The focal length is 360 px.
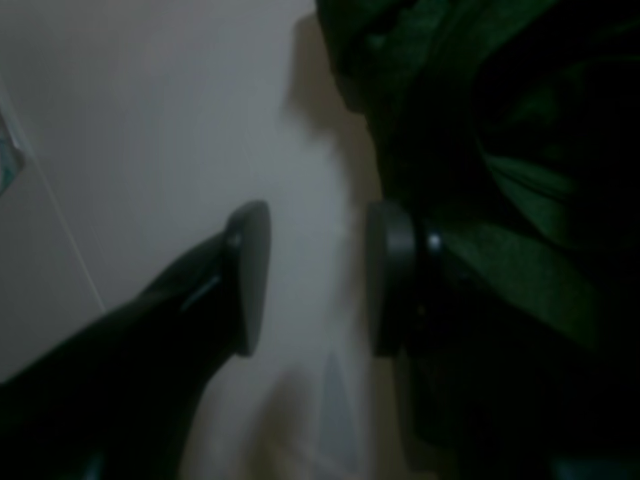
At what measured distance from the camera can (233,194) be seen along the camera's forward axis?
0.20 m

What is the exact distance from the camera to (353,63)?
6.27 inches

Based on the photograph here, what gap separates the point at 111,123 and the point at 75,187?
48 millimetres

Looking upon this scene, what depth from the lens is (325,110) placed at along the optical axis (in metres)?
0.18

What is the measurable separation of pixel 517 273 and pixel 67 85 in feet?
0.93

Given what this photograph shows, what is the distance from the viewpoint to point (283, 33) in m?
0.19

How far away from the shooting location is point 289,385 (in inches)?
7.16

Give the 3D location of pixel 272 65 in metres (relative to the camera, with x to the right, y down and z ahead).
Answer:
(-0.025, -0.091, 0.190)

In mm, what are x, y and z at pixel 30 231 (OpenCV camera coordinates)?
(-194, -6, 246)

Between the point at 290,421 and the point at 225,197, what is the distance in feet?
0.40

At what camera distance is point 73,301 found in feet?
0.77

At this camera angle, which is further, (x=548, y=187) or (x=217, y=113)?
(x=217, y=113)

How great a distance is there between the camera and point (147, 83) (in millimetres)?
218

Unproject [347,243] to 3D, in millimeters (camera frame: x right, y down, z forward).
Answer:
(13, 1, 174)

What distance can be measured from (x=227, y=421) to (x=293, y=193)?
12.7 centimetres

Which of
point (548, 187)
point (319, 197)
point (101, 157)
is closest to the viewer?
point (548, 187)

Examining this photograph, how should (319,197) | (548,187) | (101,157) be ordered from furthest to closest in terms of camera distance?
(101,157) → (319,197) → (548,187)

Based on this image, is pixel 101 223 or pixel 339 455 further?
pixel 101 223

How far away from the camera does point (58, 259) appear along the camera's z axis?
0.24 metres

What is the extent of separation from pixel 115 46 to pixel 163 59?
0.04 meters

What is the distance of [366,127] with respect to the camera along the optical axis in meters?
0.17

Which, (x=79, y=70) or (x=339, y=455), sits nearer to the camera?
(x=339, y=455)

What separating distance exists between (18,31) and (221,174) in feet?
0.66
